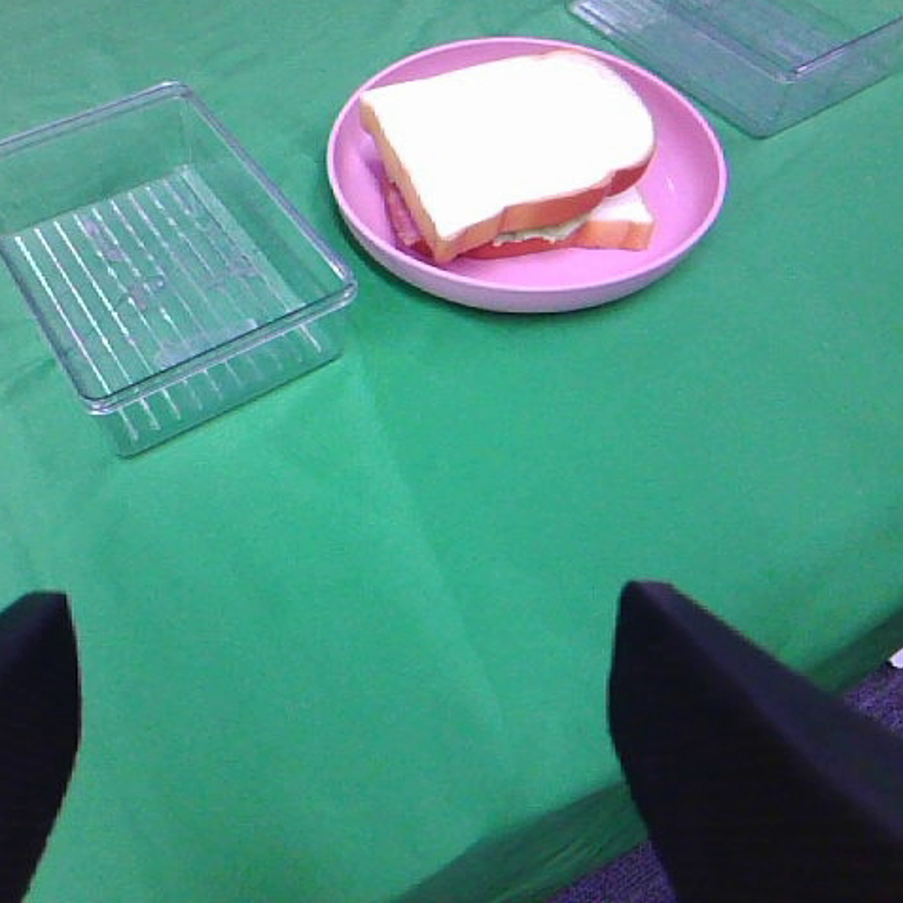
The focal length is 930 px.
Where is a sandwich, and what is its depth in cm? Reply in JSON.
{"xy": [510, 156], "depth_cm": 47.4}
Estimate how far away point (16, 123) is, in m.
0.58
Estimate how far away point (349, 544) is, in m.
0.40
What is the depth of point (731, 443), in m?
0.42
